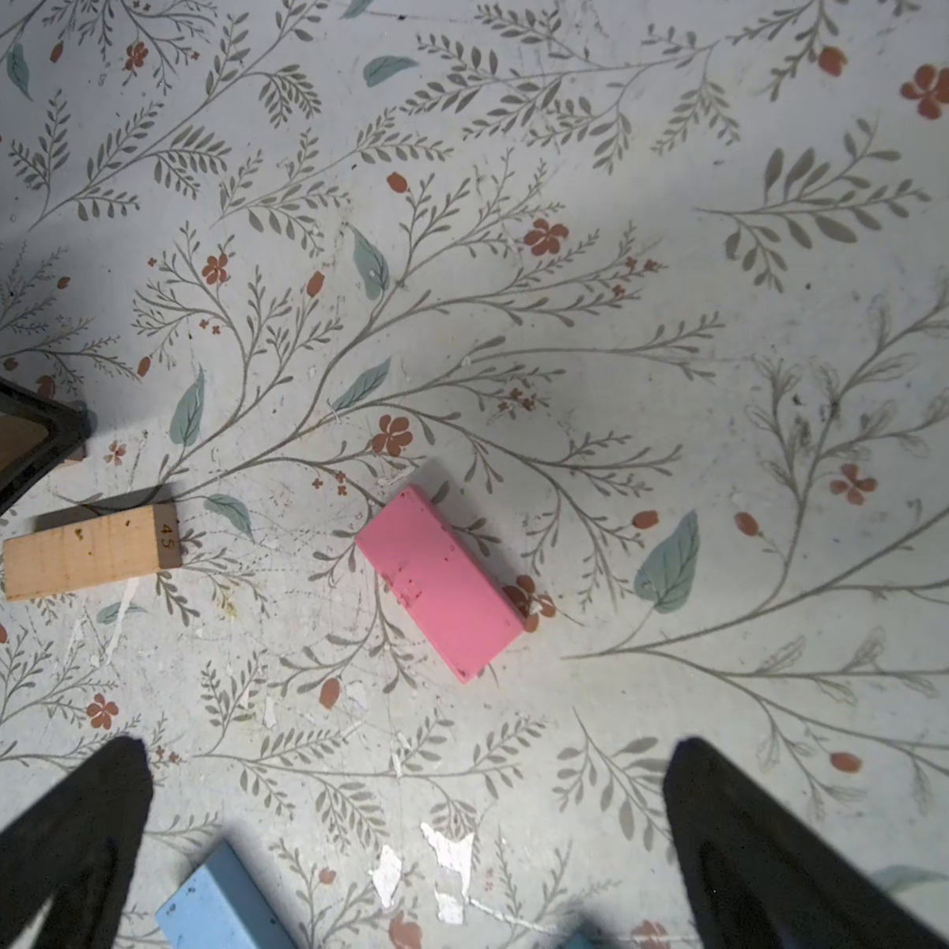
<question>Tell me the sideways distance I'd have to cover to line up with the pink painted wooden bar. Answer in centimetres.</question>
<answer>right: 1.3cm</answer>
<question>Along the line the hand is pointing, how far ahead of the fingertips does the pink painted wooden bar lie? Answer in centimetres.</question>
<answer>approximately 8.4cm</answer>
